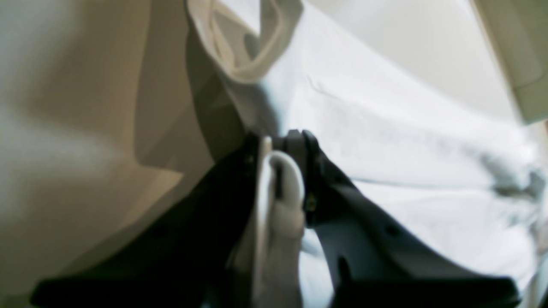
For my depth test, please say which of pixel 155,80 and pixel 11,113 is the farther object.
pixel 155,80
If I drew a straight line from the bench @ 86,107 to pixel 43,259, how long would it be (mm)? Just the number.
52
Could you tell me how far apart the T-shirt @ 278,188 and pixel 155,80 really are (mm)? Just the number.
71
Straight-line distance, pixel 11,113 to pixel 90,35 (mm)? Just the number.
39
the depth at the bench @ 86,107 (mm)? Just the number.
84
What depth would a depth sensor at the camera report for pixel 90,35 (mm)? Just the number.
89
